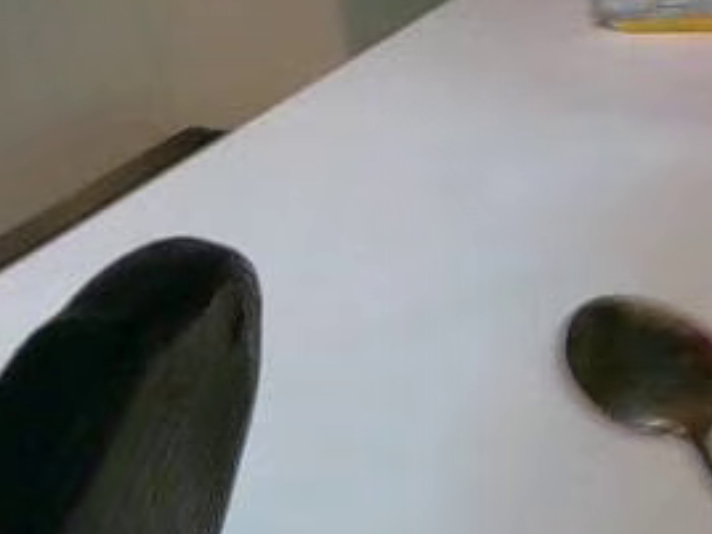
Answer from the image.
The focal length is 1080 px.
From where the picture was taken, the spot at pixel <575, 22> is about 530 millimeters away.
From the viewpoint of this photo, the spoon seen at <705, 439> is 247 millimeters away.
The range from the camera to the spot at pixel <476, 336> is 306 millimeters.
Measured in 3D, the distance from the spot at pixel <232, 285> to the spoon seen at <705, 439> is 182 millimeters.
From where the picture was taken, the spot at pixel <511, 394> is about 279 millimeters away.
In camera coordinates, the spot at pixel <564, 365> has a depth of 284 millimeters.
Relative to the camera, the spot at pixel <232, 285> sits at a depth of 94 millimeters.
The distance between the lens and the spot at pixel <189, 304> is 86 millimeters.
